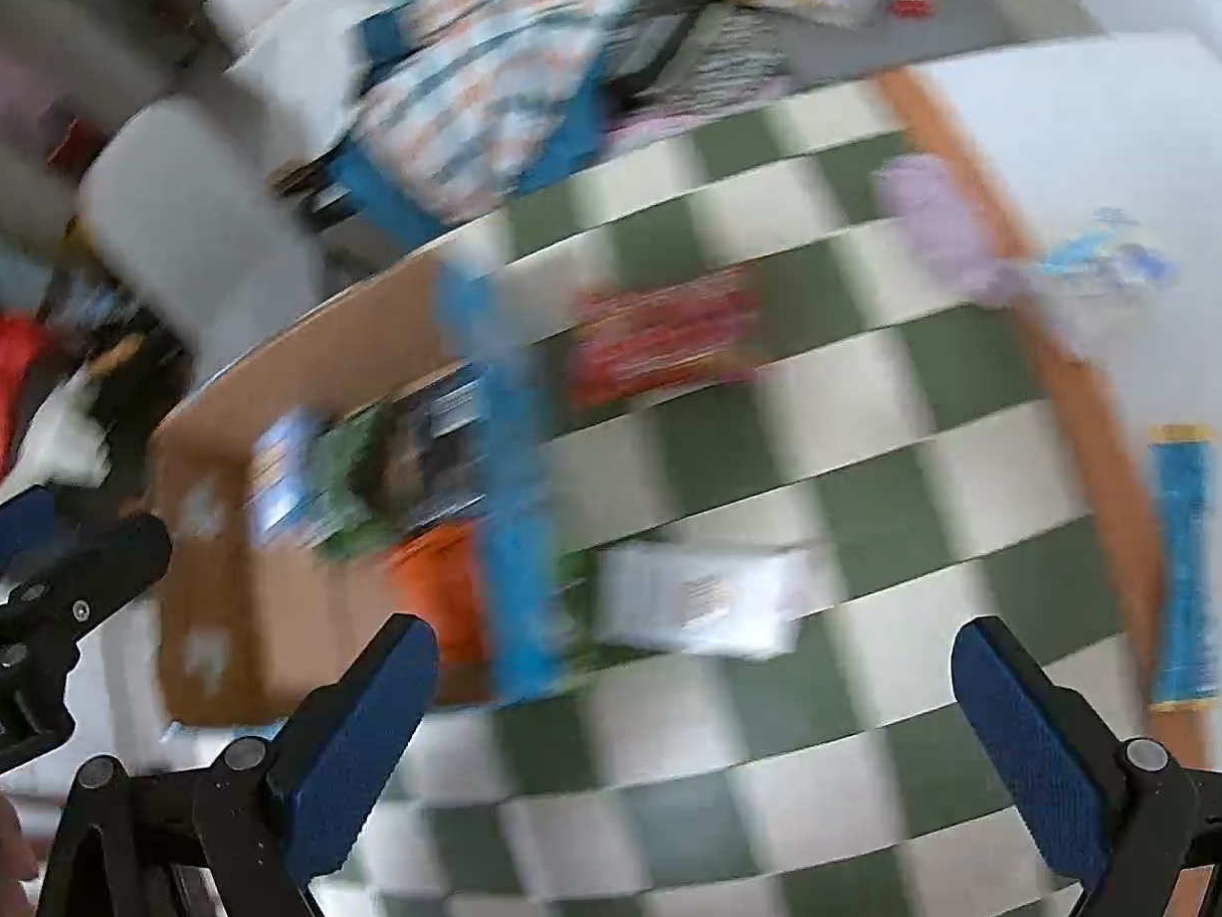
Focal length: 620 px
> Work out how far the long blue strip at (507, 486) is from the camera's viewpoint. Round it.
29 centimeters
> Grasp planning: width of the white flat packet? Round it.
6 centimeters
